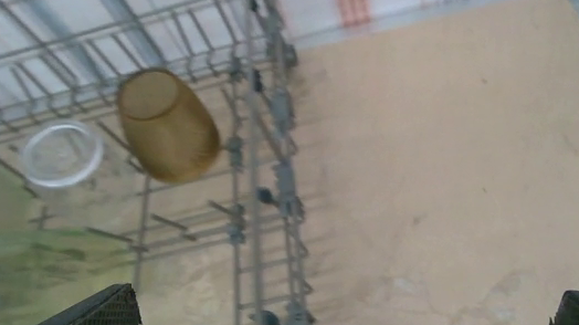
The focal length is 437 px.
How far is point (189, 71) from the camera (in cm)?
52.2
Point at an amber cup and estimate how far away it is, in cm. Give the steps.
Pixel: (168, 126)
Opposite edges: (133, 74), (199, 177)
Size in the image = √((199 - 133)² + (177 - 74)²) = 122 px
Real size ≈ 9.7 cm
Depth = focal length · real size / size in the image = 437 · 9.7 / 122 = 34.7 cm
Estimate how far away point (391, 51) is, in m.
0.489
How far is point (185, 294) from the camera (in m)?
0.378
